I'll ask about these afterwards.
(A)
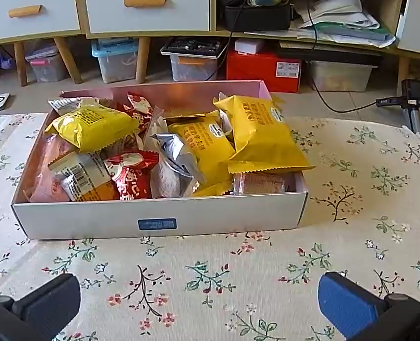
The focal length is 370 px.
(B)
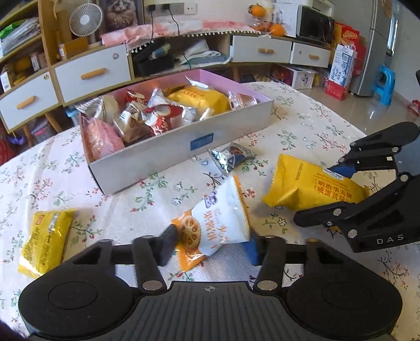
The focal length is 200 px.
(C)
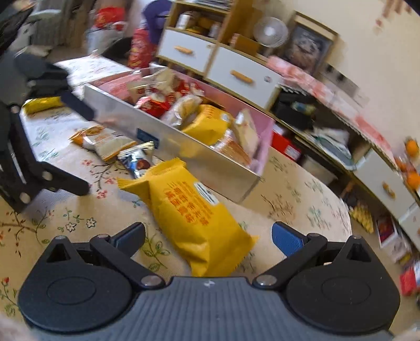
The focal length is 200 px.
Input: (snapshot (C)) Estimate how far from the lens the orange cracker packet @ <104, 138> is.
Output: 18.7 centimetres
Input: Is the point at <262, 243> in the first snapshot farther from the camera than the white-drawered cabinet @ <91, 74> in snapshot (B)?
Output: No
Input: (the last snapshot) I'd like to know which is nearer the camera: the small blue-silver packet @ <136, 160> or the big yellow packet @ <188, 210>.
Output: The big yellow packet
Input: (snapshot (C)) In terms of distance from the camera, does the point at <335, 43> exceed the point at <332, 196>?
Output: Yes
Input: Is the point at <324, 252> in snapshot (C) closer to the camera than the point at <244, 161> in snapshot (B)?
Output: Yes
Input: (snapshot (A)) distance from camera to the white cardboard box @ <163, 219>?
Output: 30.0 centimetres
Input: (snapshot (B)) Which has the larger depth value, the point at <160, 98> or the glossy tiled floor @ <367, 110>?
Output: The glossy tiled floor @ <367, 110>
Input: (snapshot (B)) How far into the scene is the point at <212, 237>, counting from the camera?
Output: 12.3 centimetres
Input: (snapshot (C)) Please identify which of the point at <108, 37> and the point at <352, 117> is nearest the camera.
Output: The point at <352, 117>
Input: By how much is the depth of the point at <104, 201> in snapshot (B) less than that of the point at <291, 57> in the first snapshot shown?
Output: 86.4 centimetres
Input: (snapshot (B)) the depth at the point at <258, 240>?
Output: 10.0 centimetres
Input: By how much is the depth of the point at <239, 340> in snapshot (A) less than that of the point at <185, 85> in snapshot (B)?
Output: 3.8 centimetres
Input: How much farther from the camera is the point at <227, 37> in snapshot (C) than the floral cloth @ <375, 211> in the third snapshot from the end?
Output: 51.2 centimetres
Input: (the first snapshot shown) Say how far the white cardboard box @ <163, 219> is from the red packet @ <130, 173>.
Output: 5.0 centimetres
